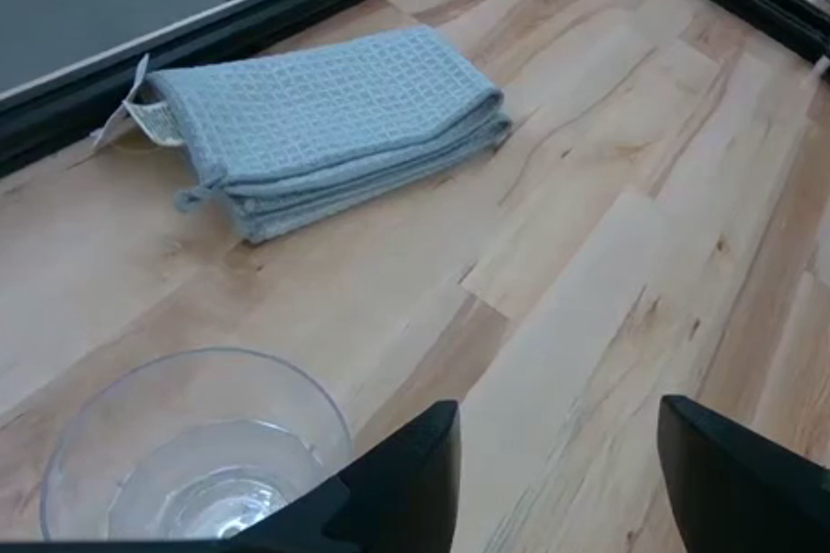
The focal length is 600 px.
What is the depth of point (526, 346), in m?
0.302
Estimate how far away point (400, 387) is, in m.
0.270
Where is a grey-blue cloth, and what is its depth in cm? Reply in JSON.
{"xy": [316, 125], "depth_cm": 31.2}
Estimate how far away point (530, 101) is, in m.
0.412
